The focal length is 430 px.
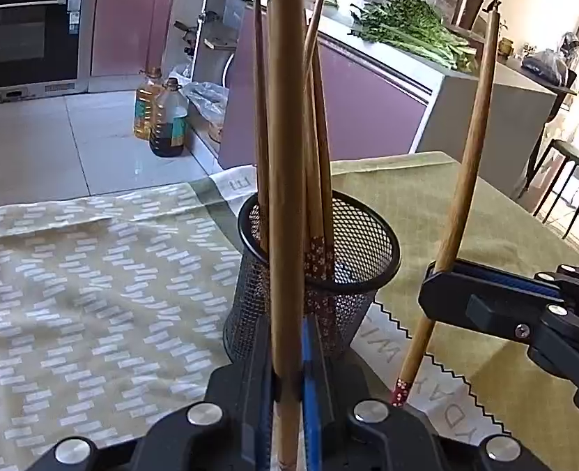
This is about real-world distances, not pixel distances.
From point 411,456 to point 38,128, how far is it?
2.175 meters

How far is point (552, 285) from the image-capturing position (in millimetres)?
140

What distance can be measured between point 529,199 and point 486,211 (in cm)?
298.5

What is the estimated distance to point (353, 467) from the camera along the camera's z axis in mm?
71

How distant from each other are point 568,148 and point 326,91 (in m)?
1.831

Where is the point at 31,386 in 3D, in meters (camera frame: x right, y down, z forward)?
(-0.149, 0.090, 0.206)

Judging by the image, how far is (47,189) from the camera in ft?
4.789

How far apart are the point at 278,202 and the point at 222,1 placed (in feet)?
5.689

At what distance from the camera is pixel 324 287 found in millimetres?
196

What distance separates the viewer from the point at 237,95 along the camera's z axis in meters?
1.436

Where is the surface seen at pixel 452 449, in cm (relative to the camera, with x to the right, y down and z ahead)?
(3.3, 4.4, 7.6)

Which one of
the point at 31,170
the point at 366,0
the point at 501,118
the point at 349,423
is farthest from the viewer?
the point at 31,170

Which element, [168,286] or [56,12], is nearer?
[168,286]

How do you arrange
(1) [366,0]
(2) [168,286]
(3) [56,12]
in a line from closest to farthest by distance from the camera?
(2) [168,286]
(1) [366,0]
(3) [56,12]

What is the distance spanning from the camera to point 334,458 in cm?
7.3

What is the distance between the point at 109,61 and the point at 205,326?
91.52 inches

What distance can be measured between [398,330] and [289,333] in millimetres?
236

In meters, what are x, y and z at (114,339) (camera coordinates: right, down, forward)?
(-0.110, 0.066, 0.251)

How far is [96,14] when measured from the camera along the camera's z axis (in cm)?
190.0

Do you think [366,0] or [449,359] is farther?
[366,0]

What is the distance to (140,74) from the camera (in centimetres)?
228.4

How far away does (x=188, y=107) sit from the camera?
177.8 centimetres

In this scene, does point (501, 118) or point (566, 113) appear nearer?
point (501, 118)
